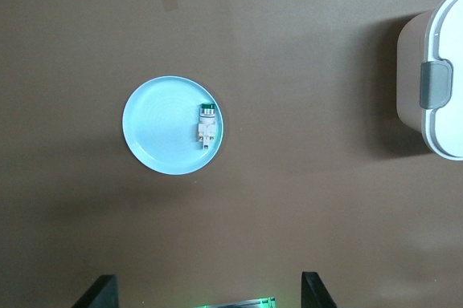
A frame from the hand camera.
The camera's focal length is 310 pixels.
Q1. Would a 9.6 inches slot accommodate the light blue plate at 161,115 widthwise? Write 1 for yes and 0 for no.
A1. 1

